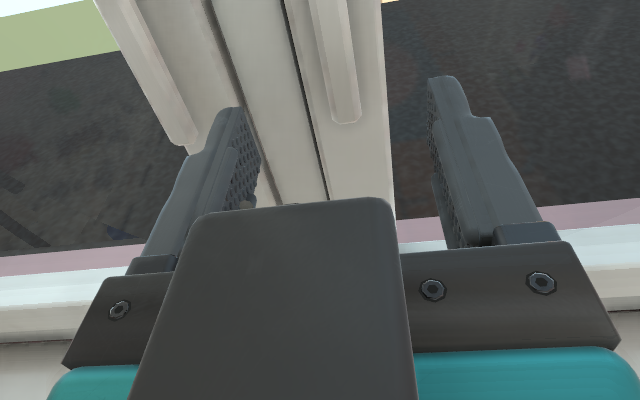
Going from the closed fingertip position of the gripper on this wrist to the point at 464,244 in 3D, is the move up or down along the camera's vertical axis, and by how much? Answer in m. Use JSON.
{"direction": "down", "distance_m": 0.043}

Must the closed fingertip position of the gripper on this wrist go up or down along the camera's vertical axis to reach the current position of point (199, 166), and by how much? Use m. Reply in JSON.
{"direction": "down", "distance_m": 0.020}

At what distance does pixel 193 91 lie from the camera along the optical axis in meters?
0.239

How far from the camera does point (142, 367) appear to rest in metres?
0.044

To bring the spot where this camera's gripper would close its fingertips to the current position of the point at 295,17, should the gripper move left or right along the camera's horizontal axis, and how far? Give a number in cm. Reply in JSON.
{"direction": "left", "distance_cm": 2.0}

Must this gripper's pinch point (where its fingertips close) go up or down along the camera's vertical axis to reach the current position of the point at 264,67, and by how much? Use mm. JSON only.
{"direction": "up", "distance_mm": 50}

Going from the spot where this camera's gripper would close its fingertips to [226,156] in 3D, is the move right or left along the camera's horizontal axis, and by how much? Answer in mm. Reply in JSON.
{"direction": "left", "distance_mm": 38}

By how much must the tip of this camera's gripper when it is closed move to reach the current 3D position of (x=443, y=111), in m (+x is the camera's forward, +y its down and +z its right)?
(-0.032, 0.003, 0.033)

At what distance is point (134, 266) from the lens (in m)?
0.097

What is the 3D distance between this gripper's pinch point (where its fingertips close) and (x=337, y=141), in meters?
0.107

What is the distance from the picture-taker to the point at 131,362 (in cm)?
6.9

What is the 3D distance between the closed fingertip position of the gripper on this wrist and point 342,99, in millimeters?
47

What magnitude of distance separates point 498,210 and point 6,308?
555 mm

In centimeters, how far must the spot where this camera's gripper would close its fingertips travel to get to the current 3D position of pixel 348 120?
5.2

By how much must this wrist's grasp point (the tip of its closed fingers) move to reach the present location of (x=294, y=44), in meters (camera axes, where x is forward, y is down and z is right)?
(0.065, -0.058, -0.021)

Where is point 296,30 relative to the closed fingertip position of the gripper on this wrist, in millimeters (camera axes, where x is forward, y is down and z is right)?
(56, -62, -20)

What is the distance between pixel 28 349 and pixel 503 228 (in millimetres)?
641

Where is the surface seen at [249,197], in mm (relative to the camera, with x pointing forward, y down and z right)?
(145, -1, -27)

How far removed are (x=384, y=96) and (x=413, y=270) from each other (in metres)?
0.186

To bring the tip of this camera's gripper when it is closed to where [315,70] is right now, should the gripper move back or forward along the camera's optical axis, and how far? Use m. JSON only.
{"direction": "forward", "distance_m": 0.071}
